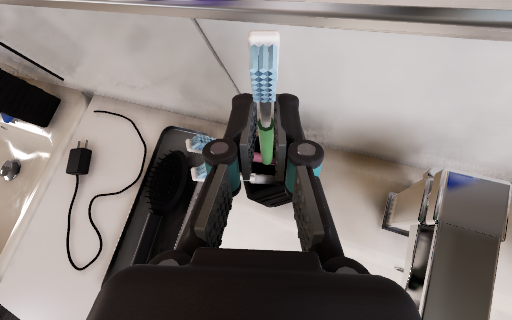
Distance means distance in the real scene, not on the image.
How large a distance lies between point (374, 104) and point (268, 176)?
13.3cm

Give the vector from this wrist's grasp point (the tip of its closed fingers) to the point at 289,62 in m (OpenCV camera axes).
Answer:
(0.022, -0.060, 0.064)

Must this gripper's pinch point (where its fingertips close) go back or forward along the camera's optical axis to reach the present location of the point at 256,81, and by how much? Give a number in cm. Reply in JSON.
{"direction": "back", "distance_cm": 3.8}

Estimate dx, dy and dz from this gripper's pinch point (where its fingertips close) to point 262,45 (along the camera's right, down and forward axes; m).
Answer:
(-0.002, -0.024, -0.044)

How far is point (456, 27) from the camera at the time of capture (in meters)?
0.12

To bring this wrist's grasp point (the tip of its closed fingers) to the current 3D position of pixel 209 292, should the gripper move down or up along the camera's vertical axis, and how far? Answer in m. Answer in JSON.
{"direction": "down", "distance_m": 0.046}

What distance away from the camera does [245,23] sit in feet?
0.57

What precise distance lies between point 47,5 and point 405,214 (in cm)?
40.1

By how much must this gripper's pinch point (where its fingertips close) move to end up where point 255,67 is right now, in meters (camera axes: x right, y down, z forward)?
(-0.005, -0.015, -0.046)

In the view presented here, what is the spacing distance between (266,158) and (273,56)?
152mm

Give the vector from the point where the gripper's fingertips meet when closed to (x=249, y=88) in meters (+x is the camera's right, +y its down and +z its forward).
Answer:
(-0.012, -0.059, 0.131)

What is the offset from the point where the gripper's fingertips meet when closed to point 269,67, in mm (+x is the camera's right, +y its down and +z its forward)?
(0, -15, -45)

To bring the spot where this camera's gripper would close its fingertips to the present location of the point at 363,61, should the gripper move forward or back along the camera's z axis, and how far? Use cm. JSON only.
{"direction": "forward", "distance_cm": 3.5}

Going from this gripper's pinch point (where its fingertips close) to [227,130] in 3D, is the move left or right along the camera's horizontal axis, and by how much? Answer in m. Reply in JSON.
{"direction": "left", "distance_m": 0.018}

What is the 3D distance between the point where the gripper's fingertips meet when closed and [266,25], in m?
0.08

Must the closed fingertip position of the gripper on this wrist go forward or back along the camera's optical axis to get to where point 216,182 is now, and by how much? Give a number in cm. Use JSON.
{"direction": "back", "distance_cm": 4.4}

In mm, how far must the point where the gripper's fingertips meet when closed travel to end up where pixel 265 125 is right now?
27

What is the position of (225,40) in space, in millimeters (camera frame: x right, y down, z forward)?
(-25, -96, 199)

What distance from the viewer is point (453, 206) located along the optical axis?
173mm

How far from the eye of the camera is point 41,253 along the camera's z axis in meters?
0.45
